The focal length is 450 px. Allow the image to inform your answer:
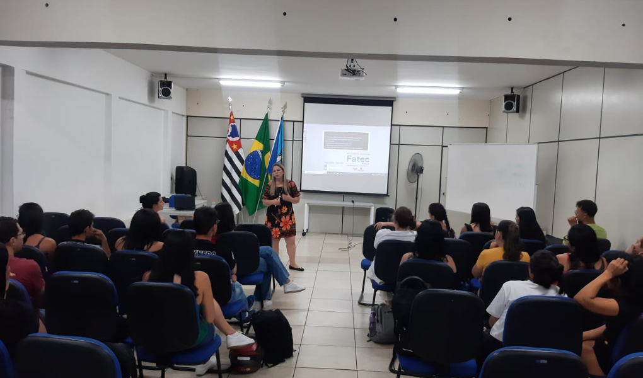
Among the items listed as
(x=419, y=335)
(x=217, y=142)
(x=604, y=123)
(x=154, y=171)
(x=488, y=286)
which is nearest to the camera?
(x=419, y=335)

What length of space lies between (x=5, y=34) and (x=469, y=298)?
457 centimetres

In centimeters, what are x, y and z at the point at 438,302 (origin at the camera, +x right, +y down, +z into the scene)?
(63, 61, 241)

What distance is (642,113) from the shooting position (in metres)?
4.73

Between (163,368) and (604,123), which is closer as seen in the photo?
(163,368)

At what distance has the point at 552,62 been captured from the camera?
4184mm

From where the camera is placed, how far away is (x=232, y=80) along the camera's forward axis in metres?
8.41

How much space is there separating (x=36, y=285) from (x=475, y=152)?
6.91 meters

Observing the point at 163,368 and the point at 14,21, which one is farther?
the point at 14,21

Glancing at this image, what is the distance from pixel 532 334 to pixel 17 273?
9.69 feet

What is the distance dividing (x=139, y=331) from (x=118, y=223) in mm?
2452

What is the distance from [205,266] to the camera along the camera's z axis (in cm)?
304

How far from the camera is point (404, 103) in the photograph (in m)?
9.73

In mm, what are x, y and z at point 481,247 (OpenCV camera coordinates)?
(1604, 585, 4516)

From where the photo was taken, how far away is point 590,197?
562 centimetres

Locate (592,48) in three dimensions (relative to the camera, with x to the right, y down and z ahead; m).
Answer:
(2.44, -1.27, 4.05)

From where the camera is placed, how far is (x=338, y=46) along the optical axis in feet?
13.8

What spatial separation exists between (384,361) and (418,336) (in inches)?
50.4

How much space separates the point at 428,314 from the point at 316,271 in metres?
4.12

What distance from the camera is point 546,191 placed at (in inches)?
269

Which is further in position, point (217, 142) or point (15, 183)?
point (217, 142)

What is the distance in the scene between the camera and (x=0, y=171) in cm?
458

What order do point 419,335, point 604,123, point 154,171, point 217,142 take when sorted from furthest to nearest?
point 217,142, point 154,171, point 604,123, point 419,335
